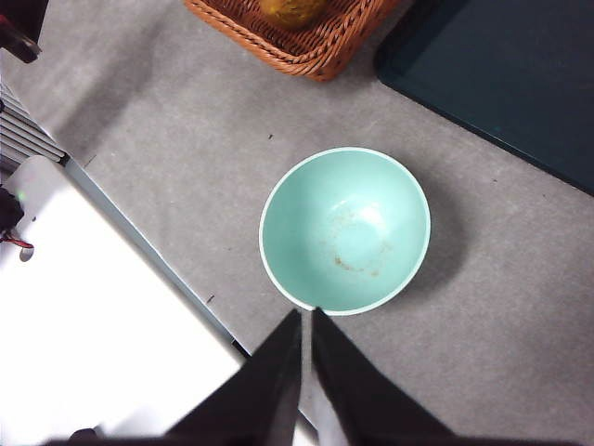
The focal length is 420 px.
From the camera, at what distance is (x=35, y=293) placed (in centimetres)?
42.5

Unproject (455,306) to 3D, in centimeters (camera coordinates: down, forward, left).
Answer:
(6.1, 30.1, -10.8)

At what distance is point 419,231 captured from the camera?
0.964ft

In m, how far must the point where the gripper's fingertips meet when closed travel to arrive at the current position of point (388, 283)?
0.192

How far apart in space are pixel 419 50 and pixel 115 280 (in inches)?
13.74

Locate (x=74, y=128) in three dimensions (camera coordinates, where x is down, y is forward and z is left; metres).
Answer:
(-0.107, 0.483, 0.263)

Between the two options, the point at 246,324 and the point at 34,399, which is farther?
the point at 34,399

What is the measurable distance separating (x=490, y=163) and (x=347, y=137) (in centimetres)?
11.9

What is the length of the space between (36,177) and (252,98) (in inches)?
10.60

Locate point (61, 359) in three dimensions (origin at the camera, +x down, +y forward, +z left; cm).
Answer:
(12.8, 39.0, 22.5)

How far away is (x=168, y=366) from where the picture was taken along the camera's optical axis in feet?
1.161

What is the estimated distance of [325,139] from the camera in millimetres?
377

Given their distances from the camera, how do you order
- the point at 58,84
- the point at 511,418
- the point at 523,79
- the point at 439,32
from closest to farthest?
the point at 511,418
the point at 523,79
the point at 439,32
the point at 58,84

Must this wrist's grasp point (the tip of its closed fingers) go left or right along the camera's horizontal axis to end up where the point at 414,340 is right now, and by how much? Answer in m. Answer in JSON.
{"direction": "right", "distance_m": 0.078}

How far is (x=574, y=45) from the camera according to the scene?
32.6cm

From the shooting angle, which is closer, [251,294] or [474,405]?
[474,405]

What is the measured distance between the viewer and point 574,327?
0.274 meters

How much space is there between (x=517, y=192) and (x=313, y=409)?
0.220m

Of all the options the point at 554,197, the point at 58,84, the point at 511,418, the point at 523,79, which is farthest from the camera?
the point at 58,84

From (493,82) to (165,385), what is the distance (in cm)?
36.5

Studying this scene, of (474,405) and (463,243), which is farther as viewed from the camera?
(463,243)

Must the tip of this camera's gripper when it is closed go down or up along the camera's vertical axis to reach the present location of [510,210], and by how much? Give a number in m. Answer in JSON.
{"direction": "up", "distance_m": 0.038}

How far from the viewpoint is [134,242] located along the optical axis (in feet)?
1.348

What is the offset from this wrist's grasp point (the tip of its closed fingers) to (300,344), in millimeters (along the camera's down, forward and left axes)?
(1, -17, 2)

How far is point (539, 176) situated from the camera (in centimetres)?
30.9

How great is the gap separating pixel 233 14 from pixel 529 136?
12.12 inches

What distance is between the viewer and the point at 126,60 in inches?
19.33
